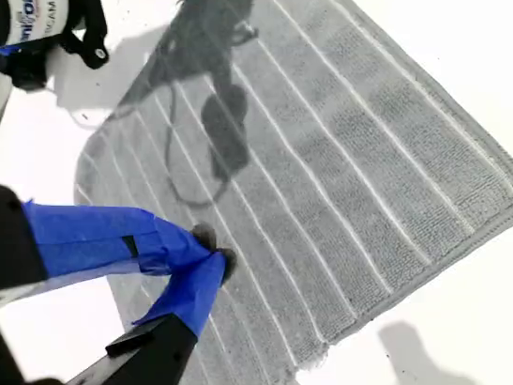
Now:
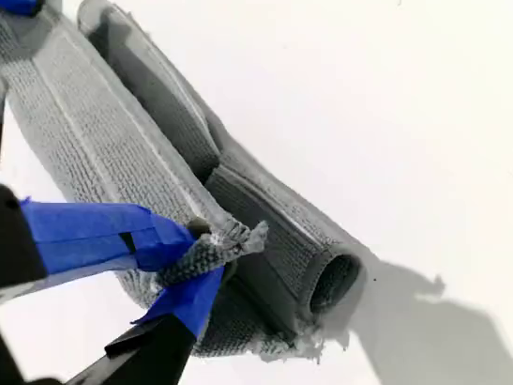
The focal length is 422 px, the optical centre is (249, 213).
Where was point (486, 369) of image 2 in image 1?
out of view
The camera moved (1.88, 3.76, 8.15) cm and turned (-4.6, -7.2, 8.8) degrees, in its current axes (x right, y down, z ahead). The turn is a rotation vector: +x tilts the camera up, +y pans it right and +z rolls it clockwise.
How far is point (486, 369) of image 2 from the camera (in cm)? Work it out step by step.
Match in image 1: out of view, so can't triangulate
Estimated depth ≈ 14.1 cm
